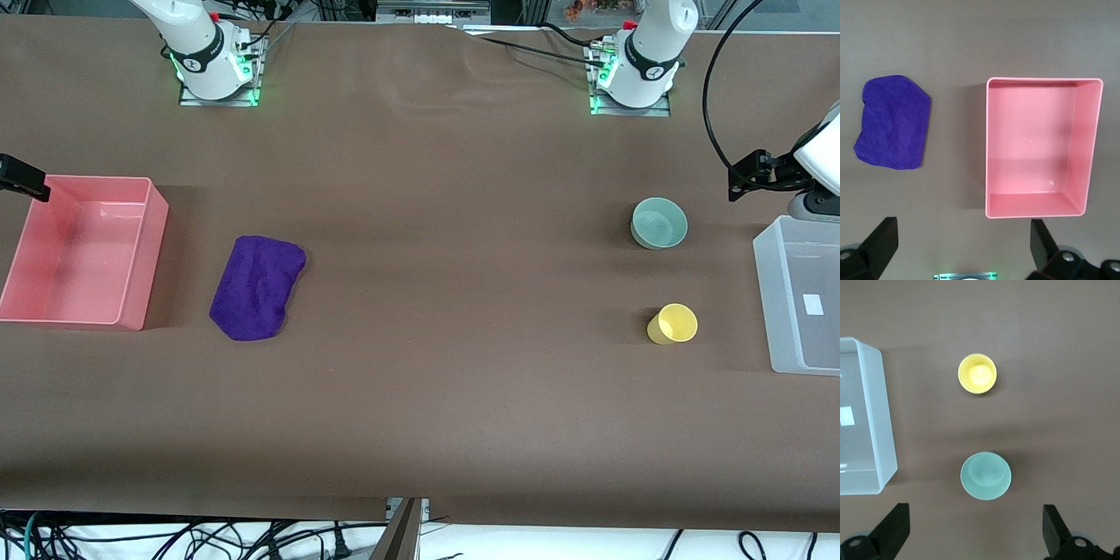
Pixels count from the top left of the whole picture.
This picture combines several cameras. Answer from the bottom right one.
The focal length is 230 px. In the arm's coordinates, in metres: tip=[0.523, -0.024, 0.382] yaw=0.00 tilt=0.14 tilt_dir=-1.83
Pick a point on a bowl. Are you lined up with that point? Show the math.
Bowl: at (985, 475)
Where the gripper would land: (993, 412)
Error right in the picture ≈ -0.023 m
Error up in the picture ≈ -0.164 m
Picture right, in the arm's axes = (cos(yaw), sin(yaw)) = (cos(0.00), sin(0.00)) = (1.000, 0.000)
Picture up, in the arm's axes = (-sin(yaw), cos(yaw)) = (0.000, 1.000)
Move = error right × picture right + error up × picture up = -0.023 × (1.000, 0.000) + (-0.164) × (0.000, 1.000) = (-0.023, -0.164) m
Target = tip + move = (0.523, -0.024) + (-0.023, -0.164) = (0.500, -0.188) m
Length of the move = √((-0.023)² + (-0.164)²) = 0.166 m
Lined up (within 0.02 m)? 0.166 ≥ 0.02, so no
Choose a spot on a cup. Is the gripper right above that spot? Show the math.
Cup: at (977, 374)
Where the gripper would land: (993, 412)
Error right in the picture ≈ -0.036 m
Error up in the picture ≈ 0.091 m
Picture right, in the arm's axes = (cos(yaw), sin(yaw)) = (cos(0.00), sin(0.00)) = (1.000, 0.000)
Picture up, in the arm's axes = (-sin(yaw), cos(yaw)) = (0.000, 1.000)
Move = error right × picture right + error up × picture up = -0.036 × (1.000, 0.000) + 0.091 × (0.000, 1.000) = (-0.036, 0.091) m
Target = tip + move = (0.523, -0.024) + (-0.036, 0.091) = (0.487, 0.067) m
Length of the move = √((-0.036)² + 0.091²) = 0.098 m
Lined up (within 0.02 m)? 0.098 ≥ 0.02, so no
